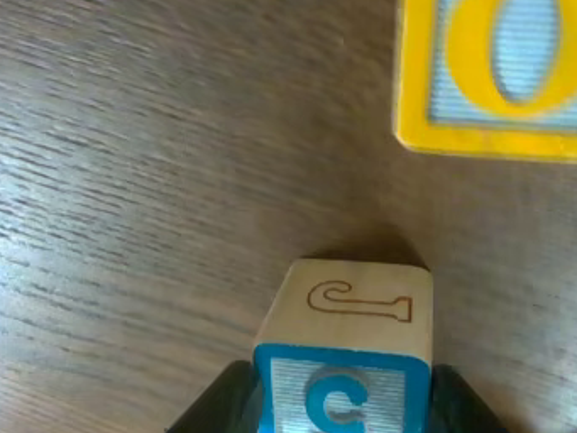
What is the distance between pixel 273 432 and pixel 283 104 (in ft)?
0.199

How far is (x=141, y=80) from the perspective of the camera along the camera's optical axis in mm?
114

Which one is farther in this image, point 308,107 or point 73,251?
point 73,251

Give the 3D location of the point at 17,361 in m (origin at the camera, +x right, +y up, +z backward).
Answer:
(-0.071, -0.038, -0.155)

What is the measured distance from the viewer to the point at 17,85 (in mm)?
121

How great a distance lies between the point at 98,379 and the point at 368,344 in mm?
87

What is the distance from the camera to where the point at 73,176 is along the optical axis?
0.127m

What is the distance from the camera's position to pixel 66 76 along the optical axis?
0.386 ft

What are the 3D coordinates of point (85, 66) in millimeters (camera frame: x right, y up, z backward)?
(-41, 31, -116)

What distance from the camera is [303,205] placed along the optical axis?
116mm

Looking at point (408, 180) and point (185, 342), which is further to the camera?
point (185, 342)

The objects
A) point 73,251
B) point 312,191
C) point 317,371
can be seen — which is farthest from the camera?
point 73,251

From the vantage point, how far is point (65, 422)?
0.160 metres

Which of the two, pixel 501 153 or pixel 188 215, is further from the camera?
pixel 188 215

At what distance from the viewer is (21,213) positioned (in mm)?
135

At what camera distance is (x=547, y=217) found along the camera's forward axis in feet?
0.340

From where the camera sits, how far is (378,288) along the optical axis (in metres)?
0.107

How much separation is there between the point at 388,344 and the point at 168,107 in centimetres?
6.4

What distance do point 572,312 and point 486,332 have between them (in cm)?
1.8

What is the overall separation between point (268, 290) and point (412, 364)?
1.76 inches

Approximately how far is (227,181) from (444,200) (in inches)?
1.78

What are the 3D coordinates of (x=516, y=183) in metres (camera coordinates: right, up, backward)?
(0.044, 0.006, -0.102)

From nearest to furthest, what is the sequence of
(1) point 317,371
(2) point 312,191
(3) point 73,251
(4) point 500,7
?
(4) point 500,7, (1) point 317,371, (2) point 312,191, (3) point 73,251
